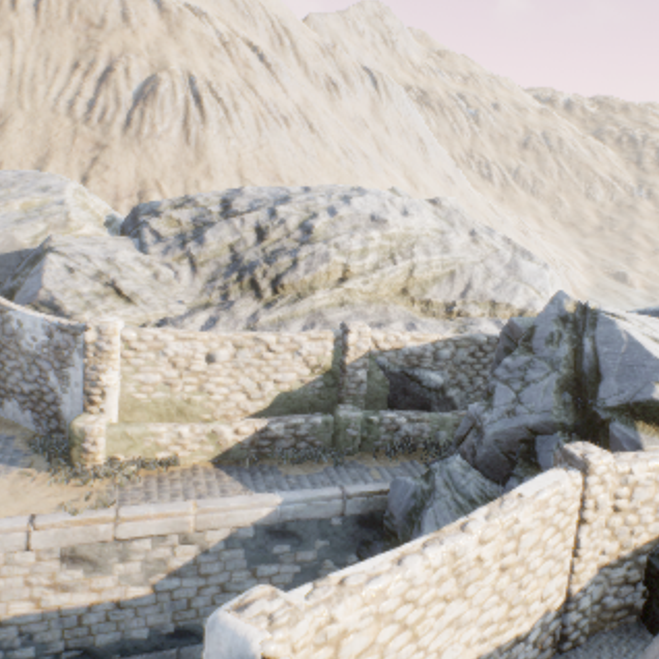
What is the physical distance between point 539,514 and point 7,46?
5836 cm

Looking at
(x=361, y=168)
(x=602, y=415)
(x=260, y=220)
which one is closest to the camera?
(x=602, y=415)

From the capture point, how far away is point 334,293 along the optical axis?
22638 millimetres

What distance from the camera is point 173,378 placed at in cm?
1688

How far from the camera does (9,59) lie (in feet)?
177

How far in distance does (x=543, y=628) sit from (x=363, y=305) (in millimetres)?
14132

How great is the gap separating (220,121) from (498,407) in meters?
45.9

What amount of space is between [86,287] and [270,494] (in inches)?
401

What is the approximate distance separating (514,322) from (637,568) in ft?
24.9

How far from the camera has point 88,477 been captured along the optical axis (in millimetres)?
15310

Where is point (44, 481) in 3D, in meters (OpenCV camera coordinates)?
(-5.85, 3.21, 15.44)

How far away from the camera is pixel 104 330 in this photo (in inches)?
631

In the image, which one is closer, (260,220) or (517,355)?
(517,355)

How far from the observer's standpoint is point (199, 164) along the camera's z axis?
50645mm

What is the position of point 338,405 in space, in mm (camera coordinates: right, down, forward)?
(380, 1955, 17570)

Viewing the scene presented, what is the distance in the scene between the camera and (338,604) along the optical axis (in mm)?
6501

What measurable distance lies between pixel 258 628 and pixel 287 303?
16672mm

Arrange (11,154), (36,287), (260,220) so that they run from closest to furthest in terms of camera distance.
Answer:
(36,287), (260,220), (11,154)

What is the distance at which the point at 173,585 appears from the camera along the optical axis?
14.5 meters

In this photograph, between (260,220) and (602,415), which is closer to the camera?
(602,415)

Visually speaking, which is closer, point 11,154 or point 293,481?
point 293,481

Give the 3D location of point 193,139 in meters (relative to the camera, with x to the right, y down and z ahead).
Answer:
(-9.72, -14.36, 51.97)

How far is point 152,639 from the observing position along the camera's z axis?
1464 centimetres
